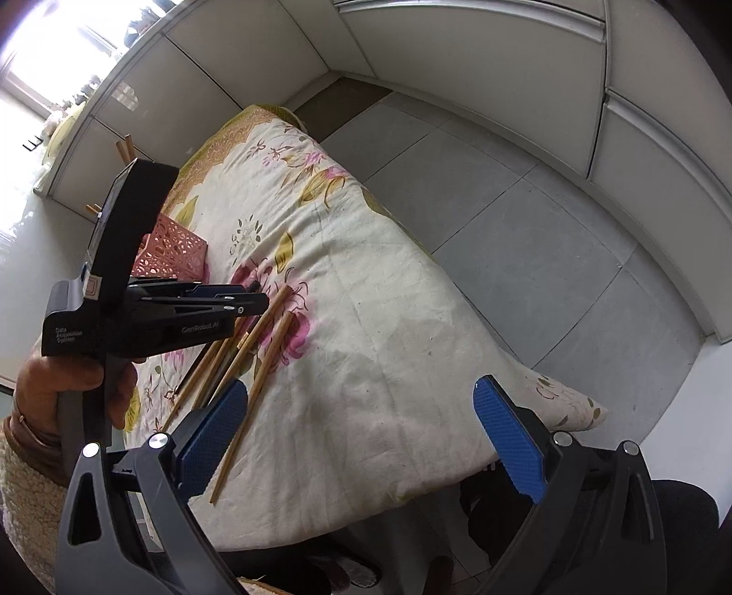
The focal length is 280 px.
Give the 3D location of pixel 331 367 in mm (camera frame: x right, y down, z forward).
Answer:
(-23, 50, 216)

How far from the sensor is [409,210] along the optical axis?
61.9 centimetres

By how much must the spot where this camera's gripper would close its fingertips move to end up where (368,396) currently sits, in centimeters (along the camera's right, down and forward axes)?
(0.4, 3.0, 6.6)

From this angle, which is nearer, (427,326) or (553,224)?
(427,326)

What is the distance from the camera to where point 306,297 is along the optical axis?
0.821 feet

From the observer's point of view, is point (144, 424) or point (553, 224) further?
point (553, 224)

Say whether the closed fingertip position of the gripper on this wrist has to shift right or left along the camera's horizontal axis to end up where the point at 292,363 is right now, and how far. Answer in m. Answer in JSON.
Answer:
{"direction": "left", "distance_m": 0.060}

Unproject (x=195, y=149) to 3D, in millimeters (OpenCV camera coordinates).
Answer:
(-694, -640, 902)

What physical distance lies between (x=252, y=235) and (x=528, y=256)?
1.572 ft

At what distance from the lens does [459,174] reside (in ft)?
1.939

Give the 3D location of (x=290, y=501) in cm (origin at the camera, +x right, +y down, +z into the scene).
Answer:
(-6.0, 16.9, 19.1)

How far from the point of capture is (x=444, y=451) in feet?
0.520

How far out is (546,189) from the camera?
483 millimetres

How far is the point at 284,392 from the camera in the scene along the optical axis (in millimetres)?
229

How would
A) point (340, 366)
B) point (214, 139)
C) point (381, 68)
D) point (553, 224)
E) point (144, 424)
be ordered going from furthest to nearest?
1. point (381, 68)
2. point (214, 139)
3. point (553, 224)
4. point (144, 424)
5. point (340, 366)

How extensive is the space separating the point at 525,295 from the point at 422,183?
360mm

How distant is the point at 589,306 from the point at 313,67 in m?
1.295

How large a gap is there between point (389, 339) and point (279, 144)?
13.99 inches

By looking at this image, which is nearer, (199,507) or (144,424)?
(199,507)

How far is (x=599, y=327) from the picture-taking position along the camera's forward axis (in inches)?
14.67

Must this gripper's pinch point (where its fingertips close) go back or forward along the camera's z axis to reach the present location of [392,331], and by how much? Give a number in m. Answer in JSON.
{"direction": "forward", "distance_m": 0.073}

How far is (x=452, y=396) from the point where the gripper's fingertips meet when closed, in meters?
0.074

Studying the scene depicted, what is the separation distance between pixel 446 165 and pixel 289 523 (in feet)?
2.413

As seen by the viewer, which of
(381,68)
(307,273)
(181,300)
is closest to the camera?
(181,300)

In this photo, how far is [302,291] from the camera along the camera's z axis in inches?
10.09

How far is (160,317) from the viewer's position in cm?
11.6

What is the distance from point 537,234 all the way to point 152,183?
0.593 meters
